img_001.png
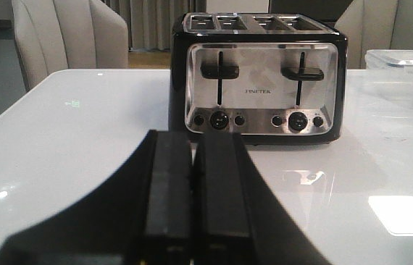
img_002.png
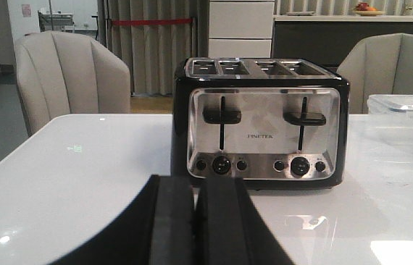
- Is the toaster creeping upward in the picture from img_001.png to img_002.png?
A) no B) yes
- A)
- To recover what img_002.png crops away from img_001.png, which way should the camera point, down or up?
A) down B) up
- A)
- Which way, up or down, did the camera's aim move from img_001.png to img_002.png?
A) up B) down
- A)
